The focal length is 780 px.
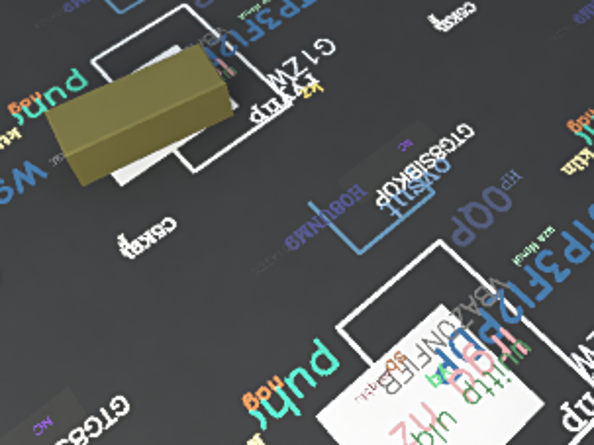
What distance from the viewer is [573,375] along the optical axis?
0.350m

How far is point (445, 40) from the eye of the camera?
0.448 m

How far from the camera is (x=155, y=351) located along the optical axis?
1.220ft

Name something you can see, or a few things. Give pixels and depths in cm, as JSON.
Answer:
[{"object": "block", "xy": [140, 114], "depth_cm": 40.0}]

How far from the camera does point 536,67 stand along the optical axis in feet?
1.422

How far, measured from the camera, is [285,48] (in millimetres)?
454
